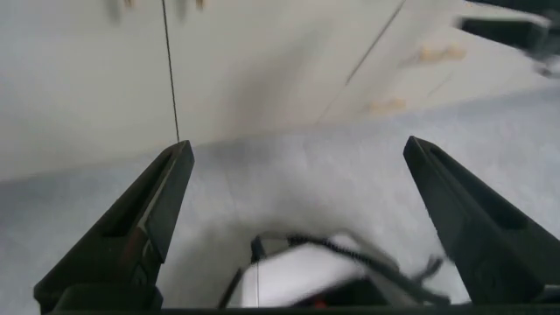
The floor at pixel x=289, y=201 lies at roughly 33.4 inches from the camera.
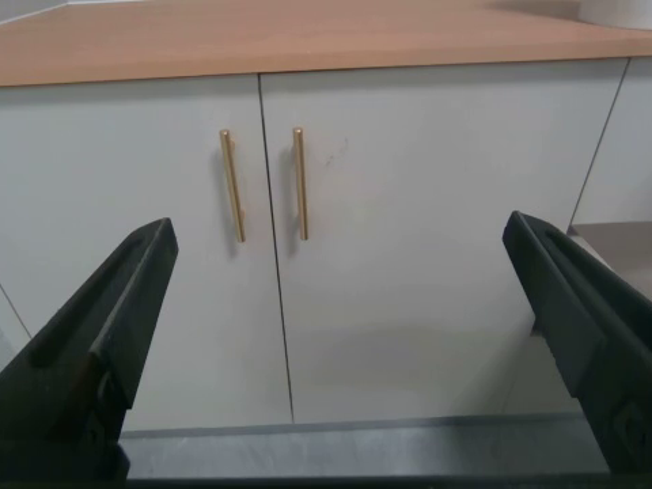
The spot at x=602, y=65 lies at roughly 19.2 inches from the camera.
